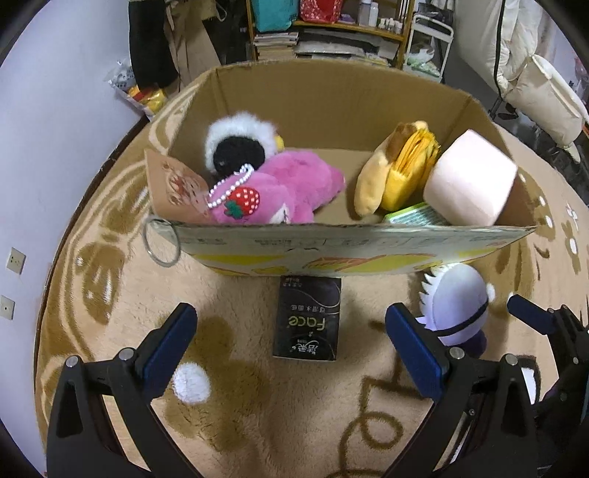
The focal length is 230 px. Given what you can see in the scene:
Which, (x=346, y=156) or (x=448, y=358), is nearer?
(x=448, y=358)

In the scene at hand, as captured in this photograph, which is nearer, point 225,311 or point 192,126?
point 192,126

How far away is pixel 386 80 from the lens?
5.78 inches

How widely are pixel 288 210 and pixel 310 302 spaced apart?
7.2 cm

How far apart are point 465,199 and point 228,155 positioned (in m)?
0.157

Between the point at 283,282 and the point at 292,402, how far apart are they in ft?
0.330

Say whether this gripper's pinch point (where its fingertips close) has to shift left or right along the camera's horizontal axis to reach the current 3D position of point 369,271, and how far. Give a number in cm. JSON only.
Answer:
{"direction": "right", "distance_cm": 6.3}

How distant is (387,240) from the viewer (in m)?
0.099

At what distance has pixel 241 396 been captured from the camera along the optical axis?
0.147 meters

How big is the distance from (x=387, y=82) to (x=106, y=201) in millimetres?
369

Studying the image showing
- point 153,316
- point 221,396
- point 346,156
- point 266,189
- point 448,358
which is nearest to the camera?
point 448,358

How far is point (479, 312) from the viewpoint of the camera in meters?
0.127

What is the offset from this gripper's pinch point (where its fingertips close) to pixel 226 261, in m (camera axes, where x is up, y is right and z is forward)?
(0.021, -0.041, 0.009)

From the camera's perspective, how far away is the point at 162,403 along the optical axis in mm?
136

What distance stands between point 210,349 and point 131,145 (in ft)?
1.186

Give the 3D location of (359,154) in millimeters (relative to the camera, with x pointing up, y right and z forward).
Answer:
(96, 77, 235)

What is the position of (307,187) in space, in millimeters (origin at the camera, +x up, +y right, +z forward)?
(35, 11, 147)

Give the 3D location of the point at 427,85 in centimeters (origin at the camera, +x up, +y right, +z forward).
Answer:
(14.0, 12.3, 14.2)

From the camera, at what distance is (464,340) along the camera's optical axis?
13.3 centimetres

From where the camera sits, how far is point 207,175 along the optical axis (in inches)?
6.14

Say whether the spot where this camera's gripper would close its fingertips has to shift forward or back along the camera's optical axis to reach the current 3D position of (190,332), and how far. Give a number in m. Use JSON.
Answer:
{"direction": "back", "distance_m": 0.035}

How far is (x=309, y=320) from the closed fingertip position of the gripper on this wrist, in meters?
0.040

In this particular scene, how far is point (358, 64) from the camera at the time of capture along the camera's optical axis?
0.137 metres

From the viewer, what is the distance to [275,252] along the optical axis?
116 mm

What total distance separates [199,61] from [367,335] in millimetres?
1157

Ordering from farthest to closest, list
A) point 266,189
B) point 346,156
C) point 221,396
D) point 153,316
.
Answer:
point 346,156 > point 153,316 > point 221,396 > point 266,189
